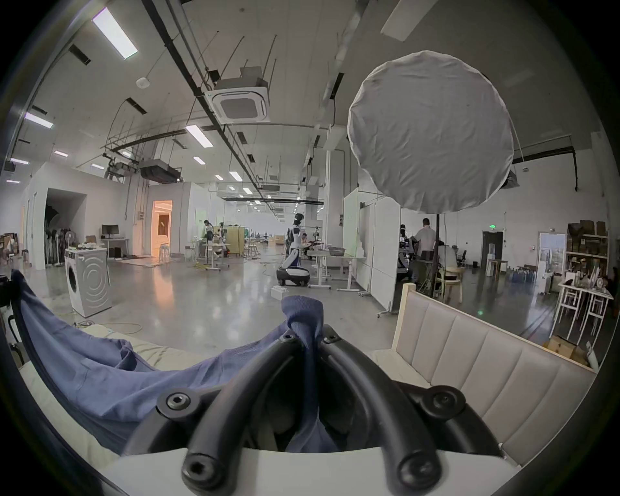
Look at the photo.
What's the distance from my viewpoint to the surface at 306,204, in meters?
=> Maybe 7.194m.
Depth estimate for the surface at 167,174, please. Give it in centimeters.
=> Depth: 502.0cm.
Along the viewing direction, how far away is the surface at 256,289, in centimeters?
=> 356.0cm or so.
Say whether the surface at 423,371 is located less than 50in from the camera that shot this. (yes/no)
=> yes
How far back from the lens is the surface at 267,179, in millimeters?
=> The depth is 7551mm.
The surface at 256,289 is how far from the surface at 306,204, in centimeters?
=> approx 455.6cm
